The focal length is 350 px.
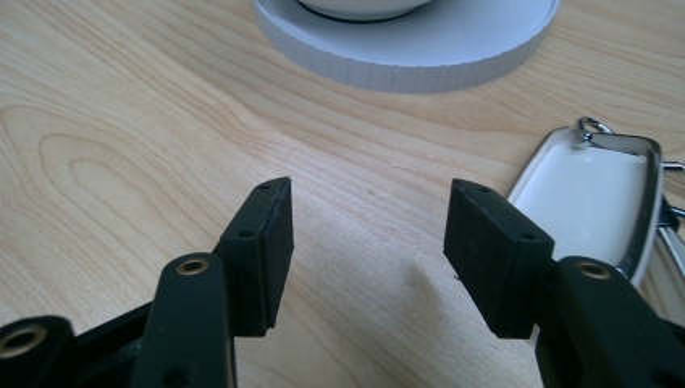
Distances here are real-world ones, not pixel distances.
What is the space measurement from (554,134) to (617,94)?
62 mm

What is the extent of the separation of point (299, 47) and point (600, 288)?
148 millimetres

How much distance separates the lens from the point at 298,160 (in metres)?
0.143

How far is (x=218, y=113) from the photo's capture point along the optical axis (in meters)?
0.156

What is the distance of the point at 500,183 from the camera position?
0.455 feet

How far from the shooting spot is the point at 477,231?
3.26 inches

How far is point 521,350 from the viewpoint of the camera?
0.108m

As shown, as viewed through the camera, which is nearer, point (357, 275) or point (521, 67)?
point (357, 275)

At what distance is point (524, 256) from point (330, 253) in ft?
0.223

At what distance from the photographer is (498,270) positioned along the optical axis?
0.074 m

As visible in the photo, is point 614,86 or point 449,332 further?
point 614,86

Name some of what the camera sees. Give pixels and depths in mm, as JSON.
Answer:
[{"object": "key tag", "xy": [585, 198], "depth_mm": 120}]

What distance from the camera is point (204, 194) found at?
0.444 feet

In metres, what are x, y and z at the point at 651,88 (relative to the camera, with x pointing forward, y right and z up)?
(0.167, 0.148, 0.050)

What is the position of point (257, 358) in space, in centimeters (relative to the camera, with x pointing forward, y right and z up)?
(10.7, -2.6, -5.0)

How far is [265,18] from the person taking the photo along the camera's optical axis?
0.172 meters

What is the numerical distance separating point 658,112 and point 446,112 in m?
0.097

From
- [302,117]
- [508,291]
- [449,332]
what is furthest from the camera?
[302,117]
